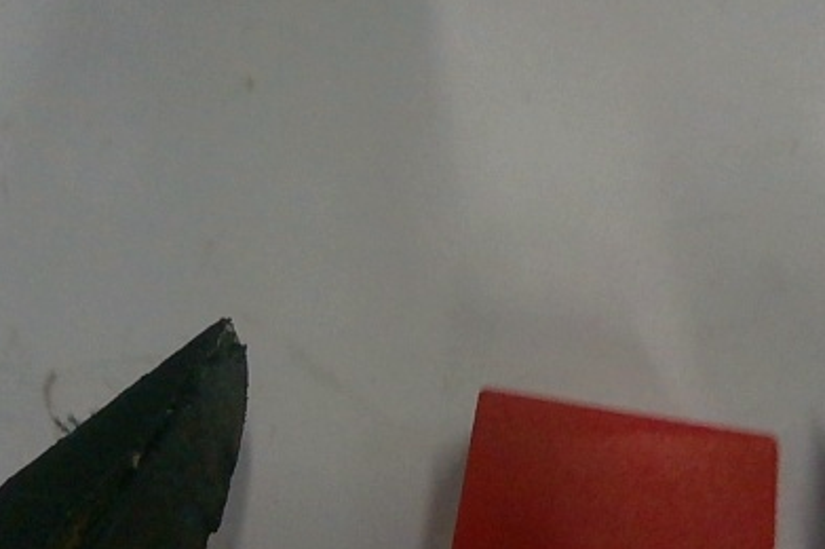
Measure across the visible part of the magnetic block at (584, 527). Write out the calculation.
Physical size ≈ 3.2 cm
Edges: (456, 521), (774, 538)
Size in the image = √((774 − 456)² + (538 − 521)²) = 318 px
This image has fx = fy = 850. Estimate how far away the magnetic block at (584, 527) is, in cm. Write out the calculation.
Depth = focal length × physical size ÷ size in the image = 850 × 3.2 ÷ 318 = 8.6 cm
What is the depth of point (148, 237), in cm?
13.4
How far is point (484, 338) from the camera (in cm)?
12.7
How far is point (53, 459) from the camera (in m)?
0.075
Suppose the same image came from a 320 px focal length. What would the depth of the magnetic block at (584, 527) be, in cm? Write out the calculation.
Depth = focal length × physical size ÷ size in the image = 320 × 3.2 ÷ 318 = 3.2 cm
